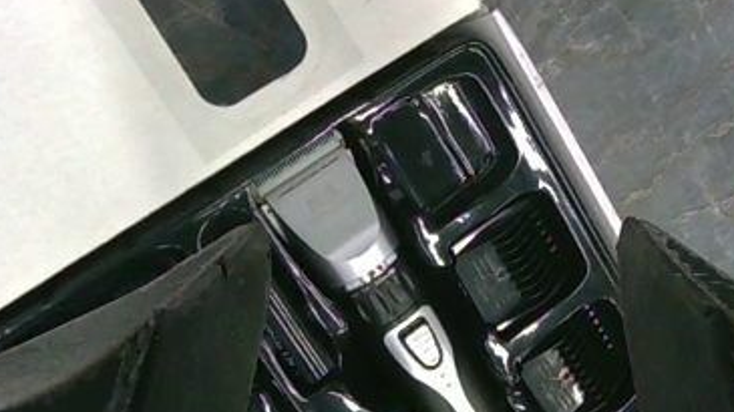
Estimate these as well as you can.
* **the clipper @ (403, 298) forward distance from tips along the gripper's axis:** 7.6 cm
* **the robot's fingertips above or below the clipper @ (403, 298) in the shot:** above
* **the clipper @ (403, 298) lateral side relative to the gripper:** left
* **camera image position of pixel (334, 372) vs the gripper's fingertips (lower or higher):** lower
